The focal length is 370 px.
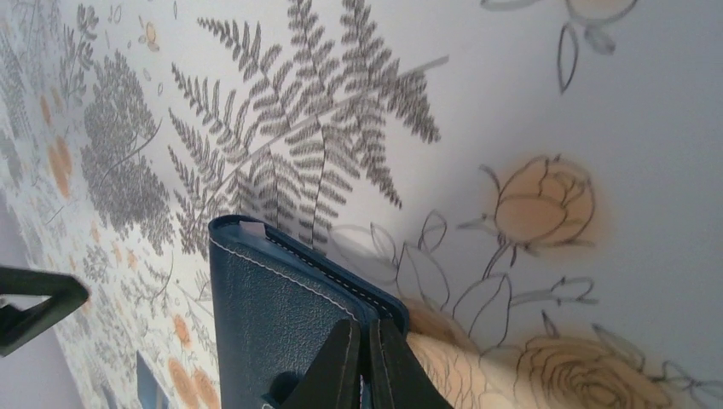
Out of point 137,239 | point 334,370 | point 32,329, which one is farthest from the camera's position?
point 137,239

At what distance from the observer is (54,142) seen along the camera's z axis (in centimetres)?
29.8

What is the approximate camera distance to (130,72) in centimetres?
17.1

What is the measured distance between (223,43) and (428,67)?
3.03 inches

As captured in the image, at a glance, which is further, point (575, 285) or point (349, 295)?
point (349, 295)

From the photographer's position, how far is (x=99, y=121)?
0.706 feet

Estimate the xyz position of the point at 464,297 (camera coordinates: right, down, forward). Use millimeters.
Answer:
(24, 21, 86)

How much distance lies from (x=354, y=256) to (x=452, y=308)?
31 mm

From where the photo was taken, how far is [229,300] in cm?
12.3

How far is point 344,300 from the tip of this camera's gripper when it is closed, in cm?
1.2

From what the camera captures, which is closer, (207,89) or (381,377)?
(381,377)

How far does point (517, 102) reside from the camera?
2.63 inches

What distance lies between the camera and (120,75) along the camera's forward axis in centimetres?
17.8

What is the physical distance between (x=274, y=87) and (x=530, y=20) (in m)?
0.072

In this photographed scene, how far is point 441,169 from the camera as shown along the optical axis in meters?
0.081

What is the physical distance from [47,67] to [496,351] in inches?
13.14

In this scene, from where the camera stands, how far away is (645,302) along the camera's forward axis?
0.204ft

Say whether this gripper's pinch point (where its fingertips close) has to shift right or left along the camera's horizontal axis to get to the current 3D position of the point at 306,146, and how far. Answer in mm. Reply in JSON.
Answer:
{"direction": "left", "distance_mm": 18}

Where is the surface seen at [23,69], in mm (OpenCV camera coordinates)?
(-282, -115, 301)

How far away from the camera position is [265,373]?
120mm

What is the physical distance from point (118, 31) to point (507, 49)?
18.0cm

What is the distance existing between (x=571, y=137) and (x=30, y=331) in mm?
249

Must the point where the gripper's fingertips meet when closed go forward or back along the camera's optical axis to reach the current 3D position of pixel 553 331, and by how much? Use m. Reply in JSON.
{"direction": "back", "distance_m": 0.021}

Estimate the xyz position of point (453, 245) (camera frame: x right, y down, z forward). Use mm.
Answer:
(21, 9, 84)

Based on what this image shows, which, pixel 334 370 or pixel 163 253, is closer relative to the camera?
pixel 334 370

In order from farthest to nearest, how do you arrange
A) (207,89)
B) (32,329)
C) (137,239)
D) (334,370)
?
1. (137,239)
2. (32,329)
3. (207,89)
4. (334,370)

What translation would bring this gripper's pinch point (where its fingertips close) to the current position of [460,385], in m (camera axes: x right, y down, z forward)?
(0.023, 0.011, -0.002)
